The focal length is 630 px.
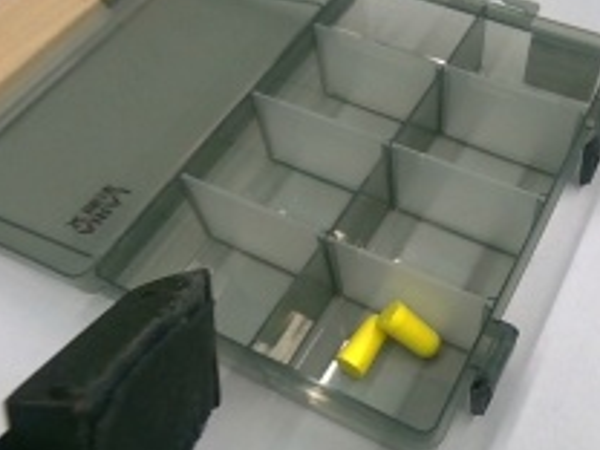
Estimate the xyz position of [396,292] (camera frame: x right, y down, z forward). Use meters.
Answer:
(0.036, 0.025, 0.225)

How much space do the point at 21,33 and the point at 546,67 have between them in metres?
0.300

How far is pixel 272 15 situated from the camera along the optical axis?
0.348m

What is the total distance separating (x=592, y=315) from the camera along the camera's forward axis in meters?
0.232

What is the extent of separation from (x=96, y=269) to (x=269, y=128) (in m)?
0.094

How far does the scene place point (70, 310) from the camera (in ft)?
0.890

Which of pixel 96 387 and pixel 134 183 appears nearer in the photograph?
pixel 96 387

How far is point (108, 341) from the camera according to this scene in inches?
3.10

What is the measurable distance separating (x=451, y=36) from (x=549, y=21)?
0.047m

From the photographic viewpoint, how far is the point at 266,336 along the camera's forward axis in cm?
21.1

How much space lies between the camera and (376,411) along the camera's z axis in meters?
0.182

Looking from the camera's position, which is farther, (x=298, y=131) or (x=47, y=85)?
(x=47, y=85)

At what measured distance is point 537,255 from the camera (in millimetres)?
251

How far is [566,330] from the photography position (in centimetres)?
23.0

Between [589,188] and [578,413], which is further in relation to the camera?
[589,188]

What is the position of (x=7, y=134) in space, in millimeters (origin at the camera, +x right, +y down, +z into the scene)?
(-135, -42, 326)

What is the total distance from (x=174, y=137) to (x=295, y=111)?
7.6 cm

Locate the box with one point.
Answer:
(376, 246)
